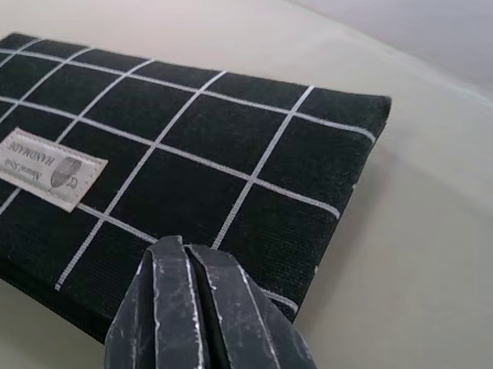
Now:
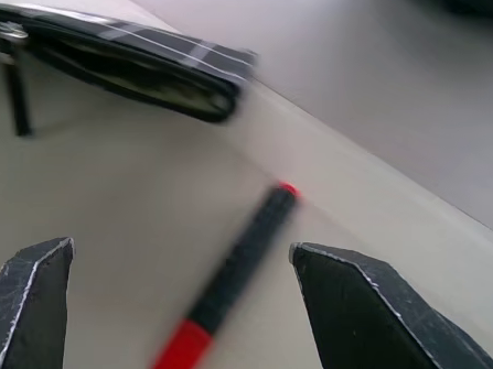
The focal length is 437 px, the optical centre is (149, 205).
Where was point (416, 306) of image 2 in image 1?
on the gripper
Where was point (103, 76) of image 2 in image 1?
moved
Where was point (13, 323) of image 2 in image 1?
on the gripper
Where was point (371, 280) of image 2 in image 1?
on the gripper
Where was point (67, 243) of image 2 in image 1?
on the gripper
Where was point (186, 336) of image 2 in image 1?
out of view
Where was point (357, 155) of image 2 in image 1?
out of view
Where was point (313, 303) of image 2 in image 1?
on the gripper
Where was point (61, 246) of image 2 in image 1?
on the gripper
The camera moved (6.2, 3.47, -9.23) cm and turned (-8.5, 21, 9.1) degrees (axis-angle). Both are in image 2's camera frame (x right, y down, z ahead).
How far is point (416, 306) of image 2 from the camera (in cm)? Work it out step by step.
In image 1: it moves with the camera, so can't triangulate
Depth ~ 6.8 cm
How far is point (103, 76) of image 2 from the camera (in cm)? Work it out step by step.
In image 1: it moved, so can't triangulate
Depth ~ 21.1 cm
